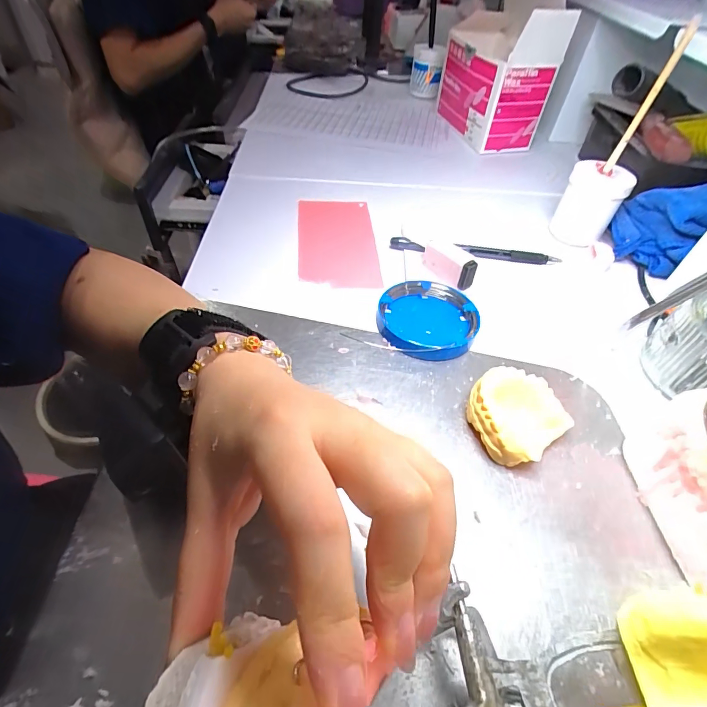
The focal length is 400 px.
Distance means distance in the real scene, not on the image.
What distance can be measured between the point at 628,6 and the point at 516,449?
0.641 metres

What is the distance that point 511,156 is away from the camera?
590mm

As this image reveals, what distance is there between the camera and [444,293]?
338mm

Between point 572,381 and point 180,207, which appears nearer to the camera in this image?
point 572,381

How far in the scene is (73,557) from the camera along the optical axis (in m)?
0.200

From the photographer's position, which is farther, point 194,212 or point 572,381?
point 194,212

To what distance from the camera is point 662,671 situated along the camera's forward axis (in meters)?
0.139

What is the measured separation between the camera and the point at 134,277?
0.887ft

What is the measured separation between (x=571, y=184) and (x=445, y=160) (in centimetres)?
22.3

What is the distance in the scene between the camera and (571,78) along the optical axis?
21.24 inches

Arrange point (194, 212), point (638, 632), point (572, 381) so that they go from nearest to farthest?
point (638, 632), point (572, 381), point (194, 212)

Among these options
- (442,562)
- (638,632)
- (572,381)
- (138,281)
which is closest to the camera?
(442,562)

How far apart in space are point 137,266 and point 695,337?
389 millimetres

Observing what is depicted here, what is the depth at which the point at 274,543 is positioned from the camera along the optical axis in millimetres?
208

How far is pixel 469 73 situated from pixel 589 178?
0.924 feet

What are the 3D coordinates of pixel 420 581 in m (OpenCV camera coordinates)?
(0.020, 0.066, 0.117)

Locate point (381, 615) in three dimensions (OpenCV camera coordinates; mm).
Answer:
(8, 70, 108)

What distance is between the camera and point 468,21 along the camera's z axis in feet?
1.874

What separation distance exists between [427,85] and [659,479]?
0.735 metres

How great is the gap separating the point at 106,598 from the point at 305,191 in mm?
436

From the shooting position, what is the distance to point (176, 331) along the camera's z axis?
0.201m

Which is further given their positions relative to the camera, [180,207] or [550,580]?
[180,207]

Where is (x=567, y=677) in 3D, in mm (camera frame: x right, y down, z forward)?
(95, 145, 180)
